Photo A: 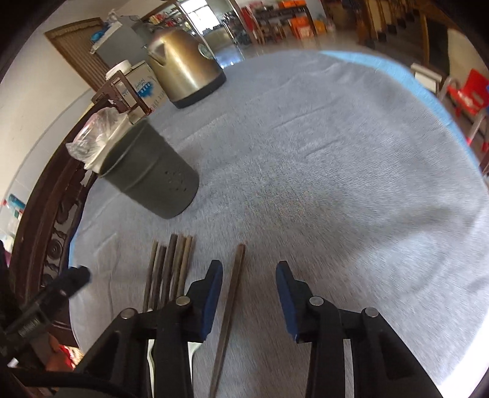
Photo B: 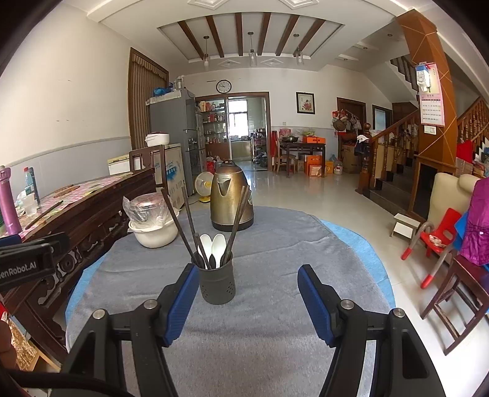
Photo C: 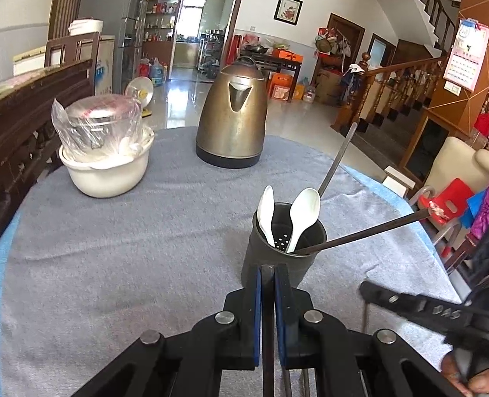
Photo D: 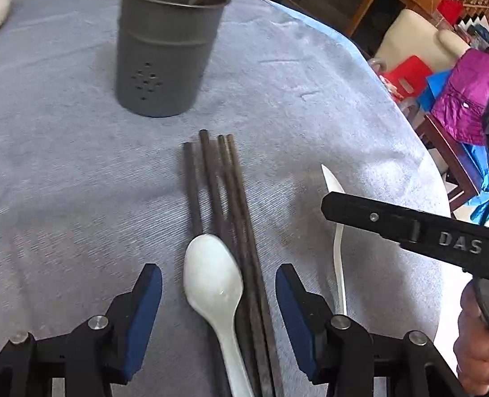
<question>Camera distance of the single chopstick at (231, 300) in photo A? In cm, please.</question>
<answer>around 13.5 centimetres</answer>
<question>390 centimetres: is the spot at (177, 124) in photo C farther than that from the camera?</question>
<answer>no</answer>
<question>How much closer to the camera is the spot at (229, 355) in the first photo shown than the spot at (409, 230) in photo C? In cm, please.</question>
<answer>31.0 centimetres</answer>
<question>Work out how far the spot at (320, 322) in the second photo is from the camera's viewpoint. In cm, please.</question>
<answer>around 7.0 centimetres</answer>
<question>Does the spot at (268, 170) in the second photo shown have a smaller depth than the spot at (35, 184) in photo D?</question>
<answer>no</answer>
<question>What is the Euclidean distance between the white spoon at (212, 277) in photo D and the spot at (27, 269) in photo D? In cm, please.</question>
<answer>around 11.2 centimetres</answer>
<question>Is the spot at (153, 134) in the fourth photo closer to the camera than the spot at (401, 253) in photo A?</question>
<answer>no</answer>
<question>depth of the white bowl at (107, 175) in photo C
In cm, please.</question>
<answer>around 33.2 centimetres</answer>
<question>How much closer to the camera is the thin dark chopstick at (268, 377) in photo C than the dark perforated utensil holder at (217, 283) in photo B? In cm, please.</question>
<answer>22.2 centimetres</answer>
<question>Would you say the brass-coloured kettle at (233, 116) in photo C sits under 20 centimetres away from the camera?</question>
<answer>no</answer>
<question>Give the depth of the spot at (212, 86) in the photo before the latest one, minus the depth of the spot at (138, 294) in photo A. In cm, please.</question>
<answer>27.9 centimetres</answer>
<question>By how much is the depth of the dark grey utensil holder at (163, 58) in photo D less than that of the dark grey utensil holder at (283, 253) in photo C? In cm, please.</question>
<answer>6.2 centimetres</answer>
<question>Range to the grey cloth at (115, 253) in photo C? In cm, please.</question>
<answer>around 29.0 centimetres</answer>
